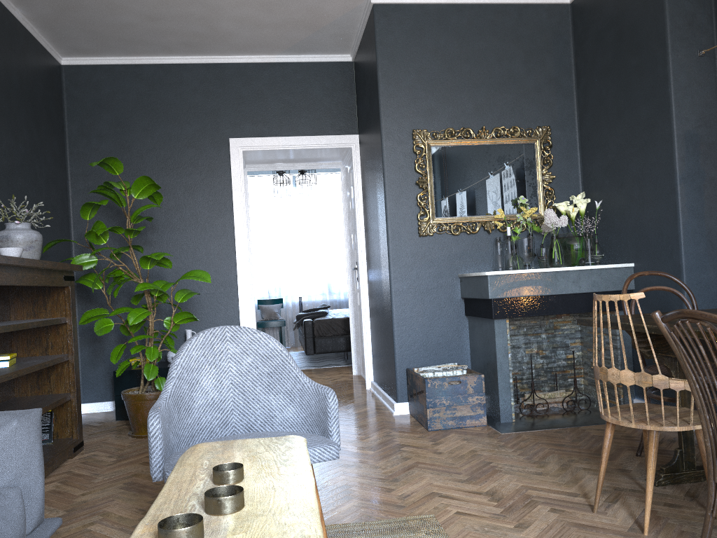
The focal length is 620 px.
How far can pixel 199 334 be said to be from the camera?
232 cm

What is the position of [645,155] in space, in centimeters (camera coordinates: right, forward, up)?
(178, 384, 76)

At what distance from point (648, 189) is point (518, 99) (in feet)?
4.07

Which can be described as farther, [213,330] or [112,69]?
[112,69]

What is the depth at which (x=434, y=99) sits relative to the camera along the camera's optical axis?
451 centimetres

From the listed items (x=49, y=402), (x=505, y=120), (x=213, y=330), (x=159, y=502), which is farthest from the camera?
(x=505, y=120)

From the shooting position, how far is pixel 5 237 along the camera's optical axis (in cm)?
342

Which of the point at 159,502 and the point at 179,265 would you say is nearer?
the point at 159,502

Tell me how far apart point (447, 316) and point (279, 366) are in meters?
2.33

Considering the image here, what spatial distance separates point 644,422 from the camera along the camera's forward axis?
2.27 metres

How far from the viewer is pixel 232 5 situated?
14.7ft

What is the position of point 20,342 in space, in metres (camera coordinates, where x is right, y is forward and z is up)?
(-2.11, 3.87, -0.39)

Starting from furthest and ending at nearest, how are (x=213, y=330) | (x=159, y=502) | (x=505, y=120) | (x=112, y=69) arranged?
(x=112, y=69) → (x=505, y=120) → (x=213, y=330) → (x=159, y=502)

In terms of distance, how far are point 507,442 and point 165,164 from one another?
365 centimetres

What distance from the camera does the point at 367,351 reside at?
5.52 metres

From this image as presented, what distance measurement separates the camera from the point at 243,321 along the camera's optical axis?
5383 millimetres

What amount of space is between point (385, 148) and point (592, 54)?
1.60 m

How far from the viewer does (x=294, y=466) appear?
1.37 m

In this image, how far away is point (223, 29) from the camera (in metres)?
4.86

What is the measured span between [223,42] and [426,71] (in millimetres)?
1777

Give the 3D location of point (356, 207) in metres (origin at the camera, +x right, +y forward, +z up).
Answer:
(-0.02, 5.56, 0.64)

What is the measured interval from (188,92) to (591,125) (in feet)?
10.9

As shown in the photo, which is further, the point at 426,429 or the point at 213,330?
the point at 426,429
